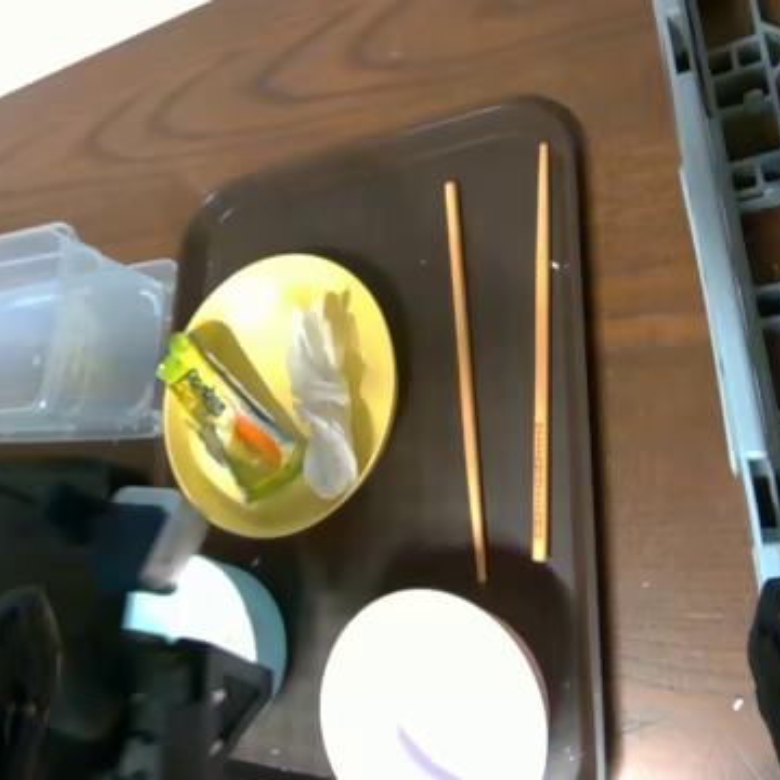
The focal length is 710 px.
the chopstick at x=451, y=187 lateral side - right
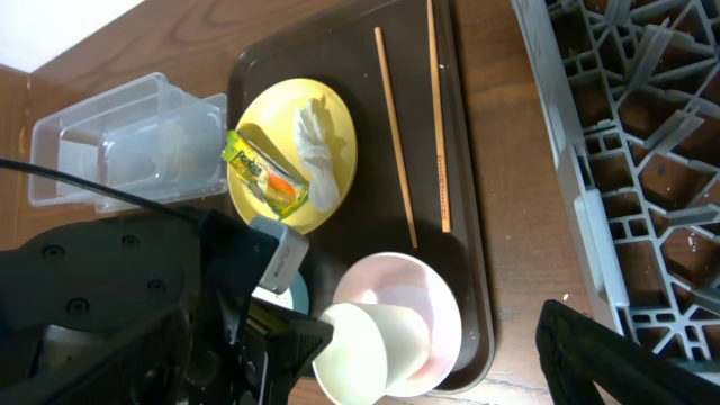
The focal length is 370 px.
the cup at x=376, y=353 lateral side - right
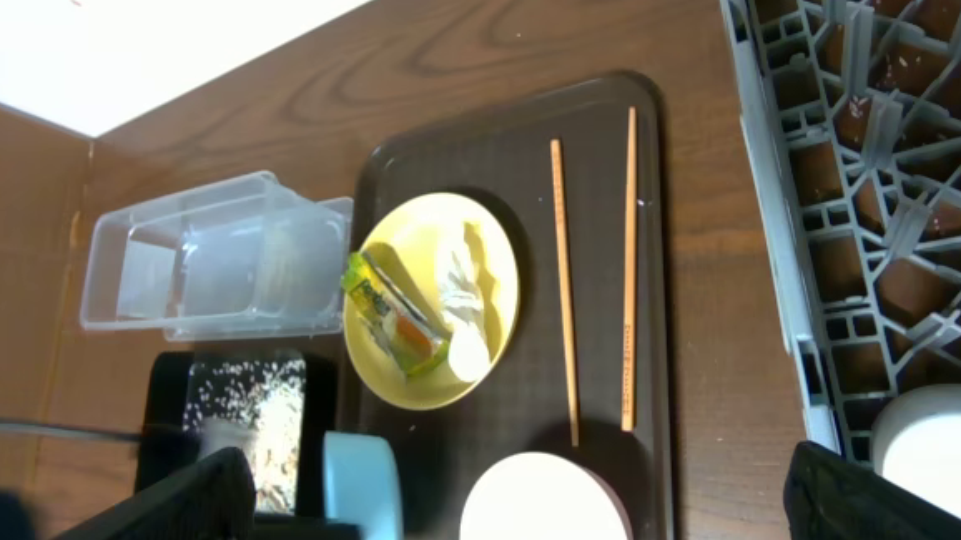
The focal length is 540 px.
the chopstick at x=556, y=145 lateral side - right
